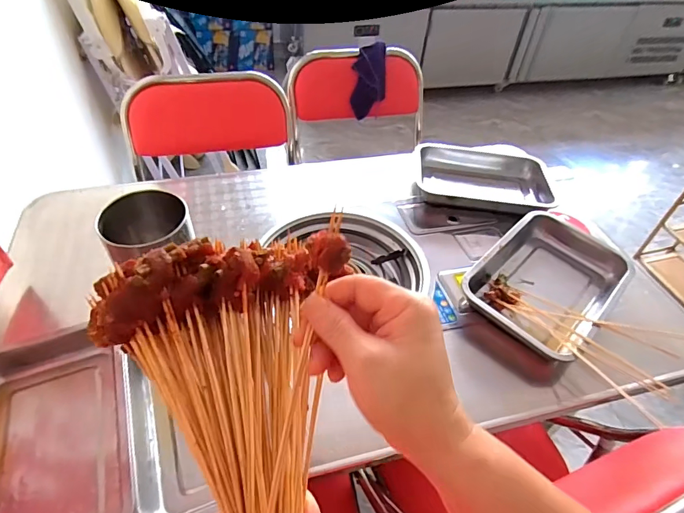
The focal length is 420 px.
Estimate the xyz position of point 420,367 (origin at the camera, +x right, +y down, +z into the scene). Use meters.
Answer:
(0.042, 0.059, 0.224)

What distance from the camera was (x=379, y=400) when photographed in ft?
0.715

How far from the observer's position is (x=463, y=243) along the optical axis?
2.889 feet

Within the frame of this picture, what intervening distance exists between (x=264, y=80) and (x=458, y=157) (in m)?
0.536

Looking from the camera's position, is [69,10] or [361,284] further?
[69,10]

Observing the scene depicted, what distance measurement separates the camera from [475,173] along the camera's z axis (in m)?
1.062

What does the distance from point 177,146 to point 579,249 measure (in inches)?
37.77

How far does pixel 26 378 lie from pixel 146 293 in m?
0.532

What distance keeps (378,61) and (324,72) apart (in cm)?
15.2

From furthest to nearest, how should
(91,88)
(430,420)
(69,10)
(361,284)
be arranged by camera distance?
1. (91,88)
2. (69,10)
3. (361,284)
4. (430,420)

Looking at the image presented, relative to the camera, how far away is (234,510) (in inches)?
10.78

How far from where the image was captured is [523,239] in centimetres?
87.5

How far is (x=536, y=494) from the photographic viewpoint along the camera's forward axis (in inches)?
9.08

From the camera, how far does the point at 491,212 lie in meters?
0.935

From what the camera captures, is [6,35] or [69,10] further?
[69,10]

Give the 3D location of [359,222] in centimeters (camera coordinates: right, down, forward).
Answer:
(3.8, -7.3, 91.3)

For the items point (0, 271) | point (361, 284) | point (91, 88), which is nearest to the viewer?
point (361, 284)

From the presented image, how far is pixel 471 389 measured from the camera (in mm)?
773

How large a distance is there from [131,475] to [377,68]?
1096 millimetres

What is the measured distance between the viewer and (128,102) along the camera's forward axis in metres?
1.027

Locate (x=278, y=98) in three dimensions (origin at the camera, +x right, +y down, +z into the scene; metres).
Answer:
(-0.167, -0.413, 1.102)

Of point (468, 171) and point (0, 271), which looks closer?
point (0, 271)

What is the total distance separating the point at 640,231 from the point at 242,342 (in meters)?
2.386
